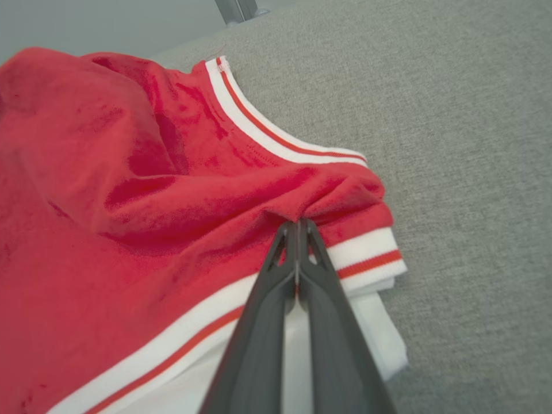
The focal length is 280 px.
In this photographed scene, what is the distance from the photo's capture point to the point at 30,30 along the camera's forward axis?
518 mm

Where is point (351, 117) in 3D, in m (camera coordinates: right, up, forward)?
(0.043, 0.051, 0.158)

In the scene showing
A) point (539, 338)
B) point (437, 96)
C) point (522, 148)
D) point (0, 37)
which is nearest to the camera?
point (539, 338)

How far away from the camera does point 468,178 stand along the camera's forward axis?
12.2 centimetres

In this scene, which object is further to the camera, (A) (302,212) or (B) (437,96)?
(B) (437,96)

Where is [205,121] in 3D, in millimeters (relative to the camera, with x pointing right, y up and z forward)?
(-43, 52, 173)

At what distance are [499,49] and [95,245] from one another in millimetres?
250

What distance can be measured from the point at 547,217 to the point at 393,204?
5.9 cm

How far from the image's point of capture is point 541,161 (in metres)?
0.117

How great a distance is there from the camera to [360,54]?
0.605 ft

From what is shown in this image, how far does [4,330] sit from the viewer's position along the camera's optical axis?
0.143 metres

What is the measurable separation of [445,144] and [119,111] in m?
0.162

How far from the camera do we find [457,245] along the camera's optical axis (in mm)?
111

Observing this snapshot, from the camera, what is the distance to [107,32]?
1.780ft

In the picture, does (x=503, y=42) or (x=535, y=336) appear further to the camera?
(x=503, y=42)

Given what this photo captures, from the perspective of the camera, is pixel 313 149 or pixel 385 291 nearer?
pixel 385 291

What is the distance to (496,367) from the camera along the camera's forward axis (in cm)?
9.0

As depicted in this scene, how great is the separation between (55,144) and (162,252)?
0.078 m

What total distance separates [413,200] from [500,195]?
1.39 inches

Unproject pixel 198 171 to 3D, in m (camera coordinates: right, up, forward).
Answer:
(-0.043, 0.020, 0.159)

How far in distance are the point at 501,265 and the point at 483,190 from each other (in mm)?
33

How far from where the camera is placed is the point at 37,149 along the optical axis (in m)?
0.143

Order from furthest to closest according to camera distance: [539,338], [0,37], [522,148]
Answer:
[0,37], [522,148], [539,338]
